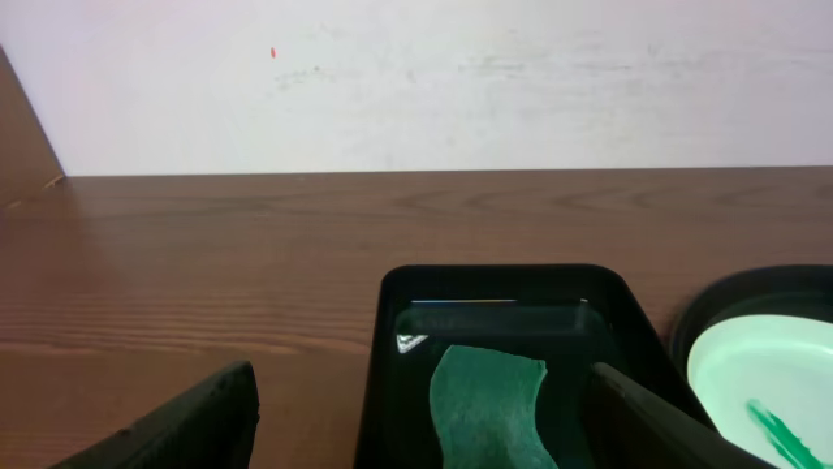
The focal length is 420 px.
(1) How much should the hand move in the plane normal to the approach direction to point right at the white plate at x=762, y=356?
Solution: Right 24.3 cm, then down 13.5 cm.
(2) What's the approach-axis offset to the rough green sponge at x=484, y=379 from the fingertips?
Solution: 12.2 cm.
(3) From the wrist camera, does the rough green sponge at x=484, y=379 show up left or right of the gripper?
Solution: Right.
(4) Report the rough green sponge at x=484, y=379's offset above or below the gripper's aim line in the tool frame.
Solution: Down 12.0 cm.
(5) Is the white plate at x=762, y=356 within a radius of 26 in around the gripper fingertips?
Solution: Yes.
